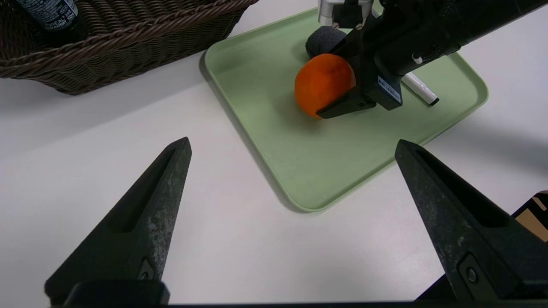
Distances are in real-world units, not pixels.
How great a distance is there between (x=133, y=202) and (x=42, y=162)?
0.314 m

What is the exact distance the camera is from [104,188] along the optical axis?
307 millimetres

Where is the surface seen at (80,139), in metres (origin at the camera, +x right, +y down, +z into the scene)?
(-0.228, -0.019, 0.323)

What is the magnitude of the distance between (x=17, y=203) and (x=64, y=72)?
14.8 centimetres

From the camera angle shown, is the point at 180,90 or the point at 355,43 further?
the point at 180,90

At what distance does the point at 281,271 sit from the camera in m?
0.303

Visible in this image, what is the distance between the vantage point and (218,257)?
0.298m

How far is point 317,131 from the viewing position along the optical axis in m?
0.371

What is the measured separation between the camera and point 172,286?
0.282m

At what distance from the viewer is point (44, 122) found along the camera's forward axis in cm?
32.4

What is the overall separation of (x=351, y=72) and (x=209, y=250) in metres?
0.261

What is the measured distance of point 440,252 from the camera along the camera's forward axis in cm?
9.3

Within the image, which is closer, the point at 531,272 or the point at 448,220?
the point at 531,272

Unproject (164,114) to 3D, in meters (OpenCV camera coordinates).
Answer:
(-0.139, -0.053, 0.350)

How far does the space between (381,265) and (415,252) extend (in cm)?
4.9

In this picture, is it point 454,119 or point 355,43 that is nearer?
point 355,43

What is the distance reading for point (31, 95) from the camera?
33.4 centimetres

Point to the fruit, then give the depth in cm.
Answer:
(323, 83), 31.9 cm
